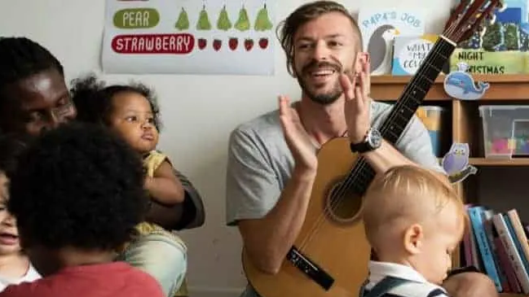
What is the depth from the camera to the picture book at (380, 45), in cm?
385.8
